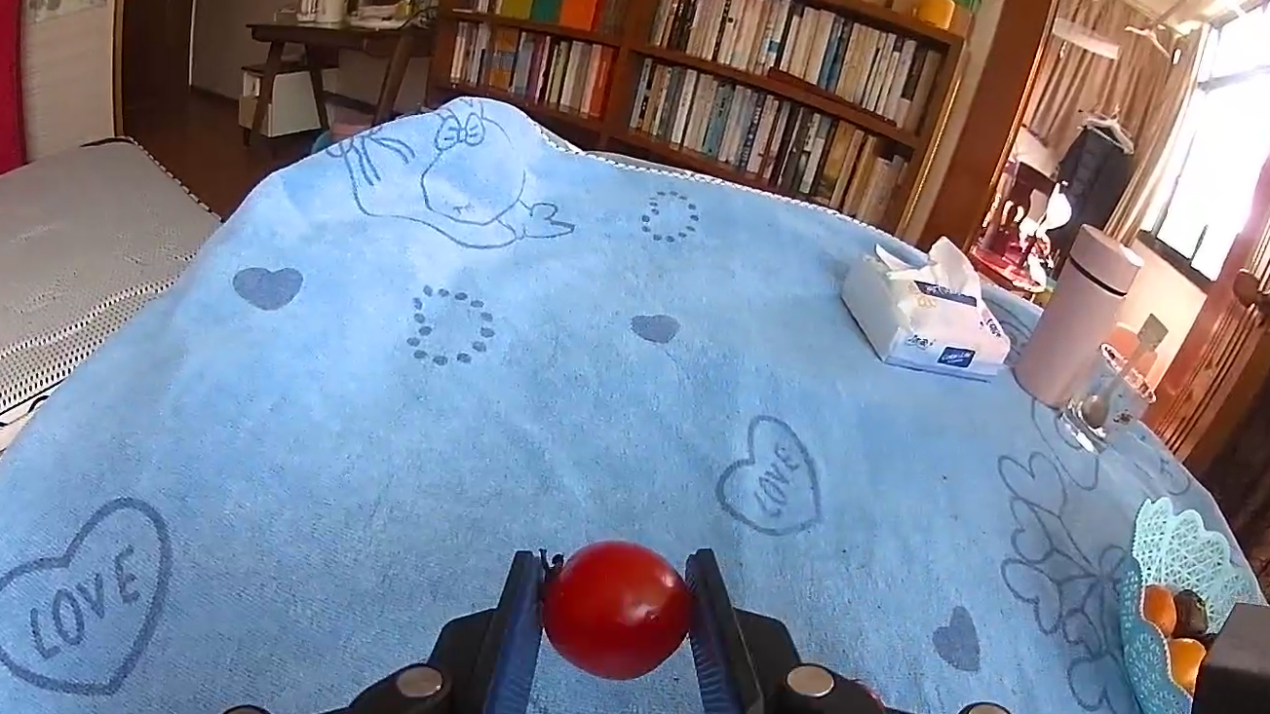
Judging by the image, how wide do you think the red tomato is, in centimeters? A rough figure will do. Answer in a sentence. From the image, the width of the red tomato is estimated at 3cm.
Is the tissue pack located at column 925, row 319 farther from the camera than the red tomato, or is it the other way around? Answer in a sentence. Comparing the tissue pack located at column 925, row 319 with the red tomato, the object at greater depth is the tissue pack.
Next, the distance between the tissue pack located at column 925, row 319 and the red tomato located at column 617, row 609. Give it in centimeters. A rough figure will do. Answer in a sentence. Measured point to point, the tissue pack located at column 925, row 319 and the red tomato located at column 617, row 609 are 38cm apart.
